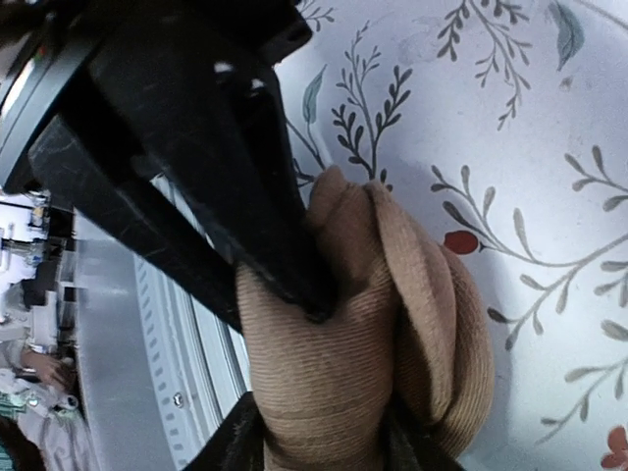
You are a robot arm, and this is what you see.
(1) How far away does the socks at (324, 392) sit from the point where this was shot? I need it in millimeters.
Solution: Approximately 68mm
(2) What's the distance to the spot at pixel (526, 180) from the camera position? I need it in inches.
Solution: Approximately 3.1in
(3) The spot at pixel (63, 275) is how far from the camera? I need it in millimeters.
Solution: Approximately 613mm
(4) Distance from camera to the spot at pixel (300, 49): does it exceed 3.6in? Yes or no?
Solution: Yes
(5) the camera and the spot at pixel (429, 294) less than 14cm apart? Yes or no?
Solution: Yes
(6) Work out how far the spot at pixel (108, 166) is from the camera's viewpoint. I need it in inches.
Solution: Approximately 2.4in
